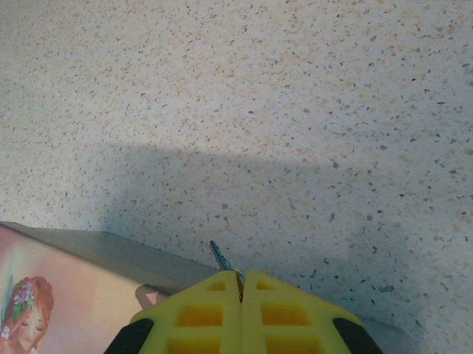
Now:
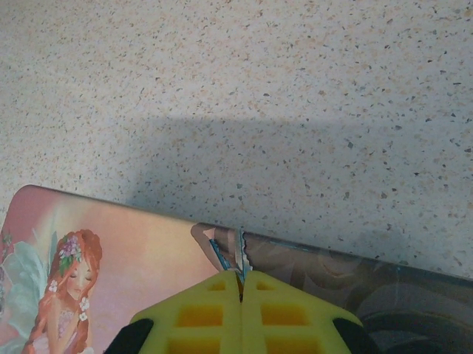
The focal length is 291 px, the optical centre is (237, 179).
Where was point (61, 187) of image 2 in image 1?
[47, 205]
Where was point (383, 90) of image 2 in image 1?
[367, 108]
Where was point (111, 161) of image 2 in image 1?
[97, 178]
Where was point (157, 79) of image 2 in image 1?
[142, 95]
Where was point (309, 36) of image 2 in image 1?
[293, 52]
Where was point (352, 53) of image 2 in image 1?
[336, 70]
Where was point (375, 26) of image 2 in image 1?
[359, 43]
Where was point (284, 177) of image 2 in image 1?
[270, 197]
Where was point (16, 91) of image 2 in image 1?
[3, 106]
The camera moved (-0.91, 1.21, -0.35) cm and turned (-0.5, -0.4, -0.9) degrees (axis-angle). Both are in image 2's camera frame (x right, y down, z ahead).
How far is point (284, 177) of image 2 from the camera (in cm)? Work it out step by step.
In image 1: (270, 197)
Lens distortion: small
Corrected for the turn = (270, 197) rotated by (0.5, 0.4, 0.9) degrees = (272, 195)
Disparity in y = 195 - 177 = 18 px
Pixels from centre = 195 - 179 = 16 px
Depth = (focal length * move down - pixels from centre * move ahead) / disparity = (291 * 1.21 - 16 * (-0.35)) / 18 = (352.11 - (-5.6)) / 18 = 357.71 / 18 = 19.9 cm
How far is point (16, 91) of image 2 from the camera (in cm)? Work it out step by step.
In image 1: (3, 106)
Lens distortion: small
Corrected for the turn = (3, 106) rotated by (0.5, 0.4, 0.9) degrees = (7, 100)
Disparity in x = 7 - 16 = -9 px, too small to triangulate
Depth ≈ 36.1 cm
